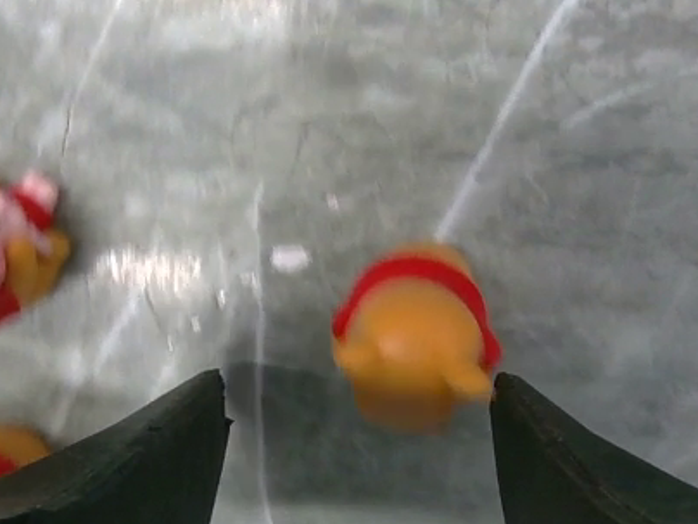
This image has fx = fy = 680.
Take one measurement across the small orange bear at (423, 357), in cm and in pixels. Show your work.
Physical size ≈ 3.1 cm
Edges: (376, 263), (451, 413)
Size in the image = √((451 - 376)² + (413 - 263)²) = 168 px
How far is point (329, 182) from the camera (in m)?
0.143
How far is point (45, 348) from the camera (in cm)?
15.3
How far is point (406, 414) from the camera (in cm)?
11.3
